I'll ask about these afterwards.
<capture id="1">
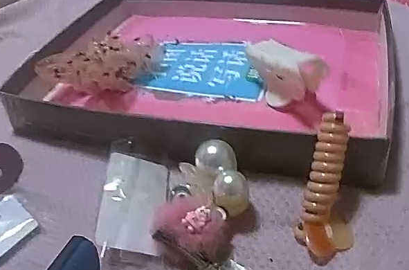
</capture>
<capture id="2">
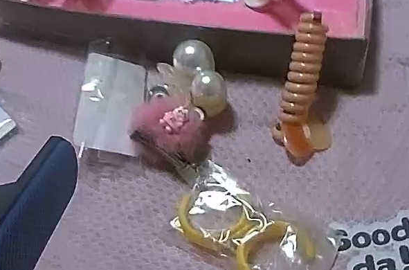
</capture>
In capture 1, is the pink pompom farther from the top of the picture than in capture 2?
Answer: Yes
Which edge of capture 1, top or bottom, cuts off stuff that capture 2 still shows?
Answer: Bottom
